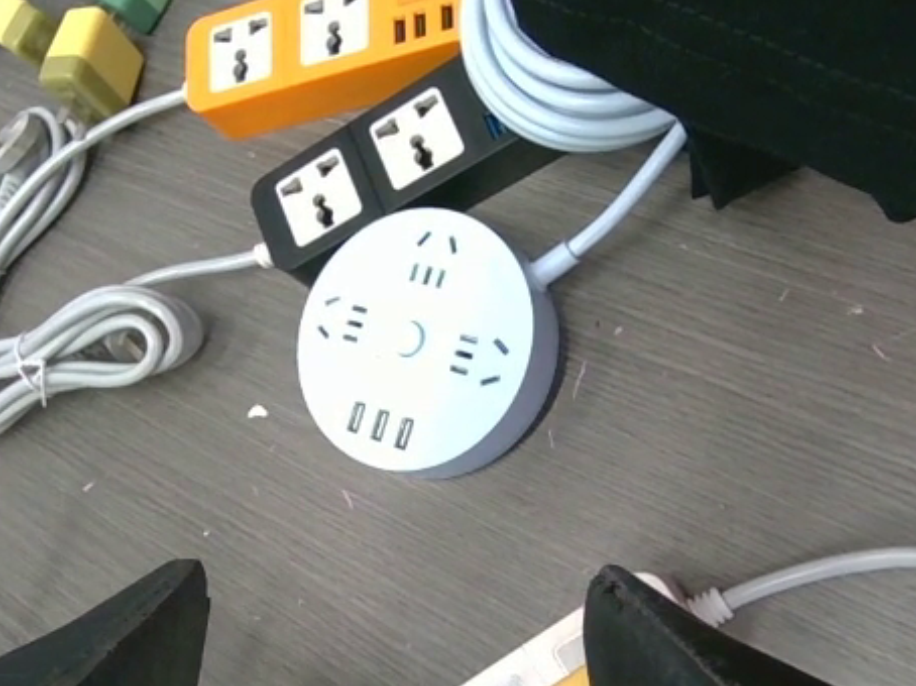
Operator: If the gripper's lateral error is its position minus the yellow plug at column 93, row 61's, with leftward positive in the camera view, is that error negative or positive?
A: positive
B: negative
Robot: B: negative
Operator: Suppose the picture were reflected as in a mirror. Where would the gripper sit relative to the yellow plug, left or right?
A: left
B: right
Robot: A: left
